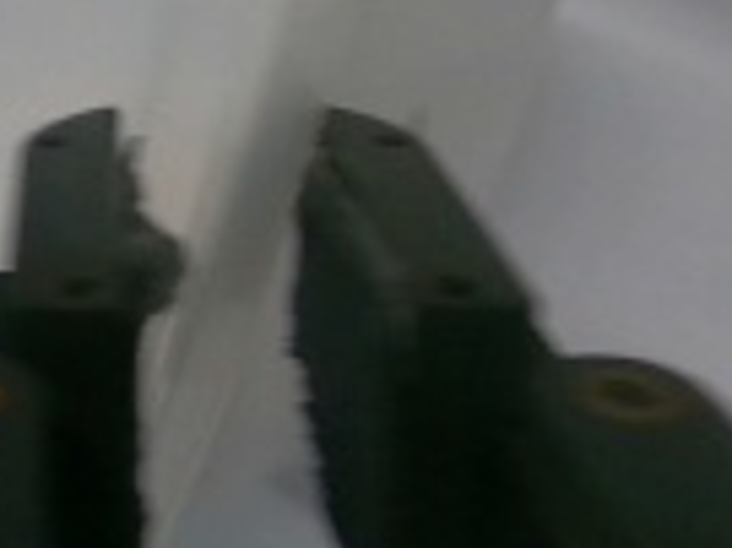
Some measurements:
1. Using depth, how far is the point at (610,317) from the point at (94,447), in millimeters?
I get 107 millimeters.
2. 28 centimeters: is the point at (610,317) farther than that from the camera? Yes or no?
no
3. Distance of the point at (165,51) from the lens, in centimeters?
I'd say 11.5 centimeters.
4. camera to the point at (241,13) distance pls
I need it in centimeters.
Its depth is about 10.5 centimeters.
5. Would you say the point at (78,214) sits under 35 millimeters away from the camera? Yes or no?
no
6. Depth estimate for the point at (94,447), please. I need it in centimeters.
I'd say 7.6 centimeters.
